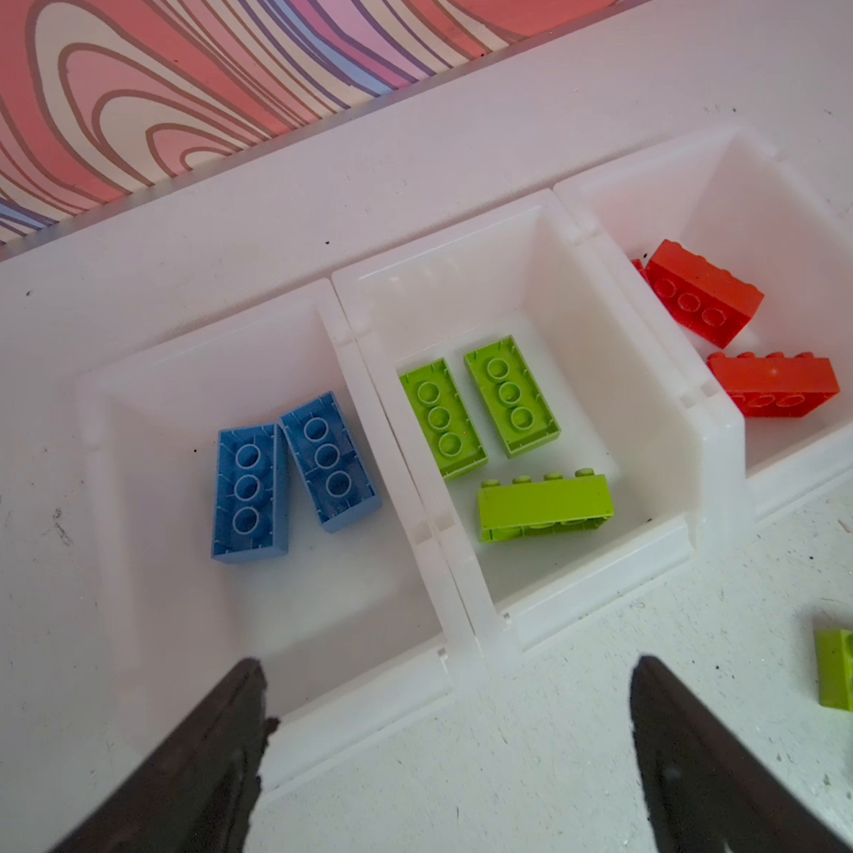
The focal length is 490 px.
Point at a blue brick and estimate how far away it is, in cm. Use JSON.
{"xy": [344, 497], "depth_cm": 24.7}
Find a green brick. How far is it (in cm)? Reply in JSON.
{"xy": [512, 397], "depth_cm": 28.0}
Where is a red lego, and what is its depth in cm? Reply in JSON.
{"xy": [776, 386], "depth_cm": 25.3}
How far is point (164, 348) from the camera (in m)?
0.220
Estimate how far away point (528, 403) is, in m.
0.278
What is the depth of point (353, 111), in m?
0.421
